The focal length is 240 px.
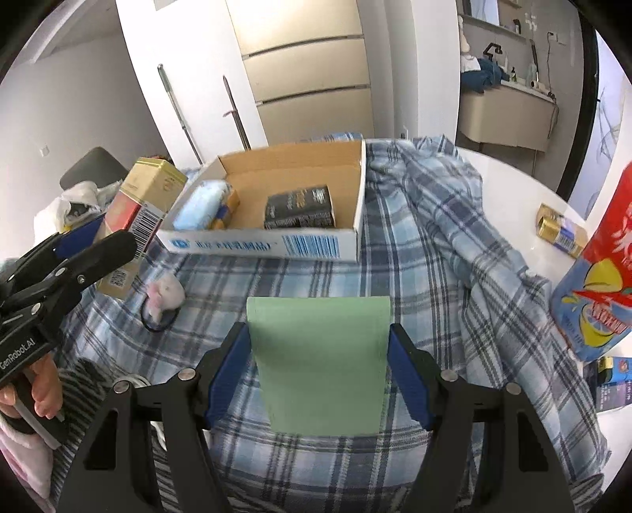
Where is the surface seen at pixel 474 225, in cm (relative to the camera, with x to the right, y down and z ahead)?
(14.5, -3.4, 18.4)

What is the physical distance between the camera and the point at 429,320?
171mm

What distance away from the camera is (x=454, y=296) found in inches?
6.97

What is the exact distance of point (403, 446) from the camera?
0.386 feet

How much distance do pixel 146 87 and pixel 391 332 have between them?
2047 mm

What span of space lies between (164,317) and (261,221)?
0.157m

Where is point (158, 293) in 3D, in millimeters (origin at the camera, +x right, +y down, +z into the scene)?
(-155, 30, 204)

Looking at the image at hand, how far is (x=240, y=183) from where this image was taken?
35.3cm

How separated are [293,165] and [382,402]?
33.4 cm

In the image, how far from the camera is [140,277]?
25.5 cm

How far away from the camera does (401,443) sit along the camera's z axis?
0.391 ft

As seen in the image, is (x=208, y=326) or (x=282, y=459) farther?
(x=208, y=326)

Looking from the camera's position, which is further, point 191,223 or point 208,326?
point 191,223

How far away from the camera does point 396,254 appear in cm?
22.1

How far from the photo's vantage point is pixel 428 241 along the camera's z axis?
220mm

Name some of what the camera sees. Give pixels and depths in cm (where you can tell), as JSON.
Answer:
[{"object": "small gold box", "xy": [559, 233]}, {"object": "red drink bottle", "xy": [597, 284]}, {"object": "blue tissue pack", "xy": [198, 205], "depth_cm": 24.9}, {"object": "green packet", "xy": [320, 355], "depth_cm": 11.2}, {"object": "pink plush hair tie", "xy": [164, 296]}, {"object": "blue plaid cloth", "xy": [435, 237], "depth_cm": 20.8}]

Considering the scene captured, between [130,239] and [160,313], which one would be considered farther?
[160,313]

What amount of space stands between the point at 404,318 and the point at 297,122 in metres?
1.091
